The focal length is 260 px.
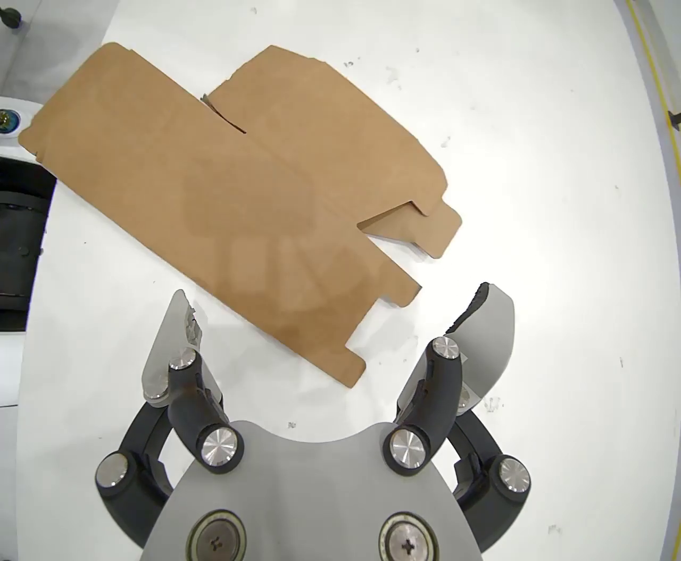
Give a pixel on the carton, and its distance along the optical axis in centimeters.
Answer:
(240,211), 15.5 centimeters

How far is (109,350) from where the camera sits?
0.135 m

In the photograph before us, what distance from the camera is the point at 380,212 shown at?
0.175 meters

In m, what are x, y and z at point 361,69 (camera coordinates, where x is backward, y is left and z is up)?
(-0.184, -0.032, 0.159)

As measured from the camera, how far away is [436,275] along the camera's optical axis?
181 mm

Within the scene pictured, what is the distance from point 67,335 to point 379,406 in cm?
17.9

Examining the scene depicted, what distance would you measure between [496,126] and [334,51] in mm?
151

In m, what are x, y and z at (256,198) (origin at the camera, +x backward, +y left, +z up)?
(-0.158, 0.039, 0.050)

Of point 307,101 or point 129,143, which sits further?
point 307,101

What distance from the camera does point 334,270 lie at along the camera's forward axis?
0.536 feet

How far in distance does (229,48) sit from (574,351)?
0.361 metres

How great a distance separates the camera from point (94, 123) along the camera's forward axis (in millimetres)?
141

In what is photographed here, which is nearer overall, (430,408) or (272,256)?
(430,408)

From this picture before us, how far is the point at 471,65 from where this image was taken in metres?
0.210

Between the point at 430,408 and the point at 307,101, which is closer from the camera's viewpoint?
the point at 430,408

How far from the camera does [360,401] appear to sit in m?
0.161

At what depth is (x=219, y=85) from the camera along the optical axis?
160 mm

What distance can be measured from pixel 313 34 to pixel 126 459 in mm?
261
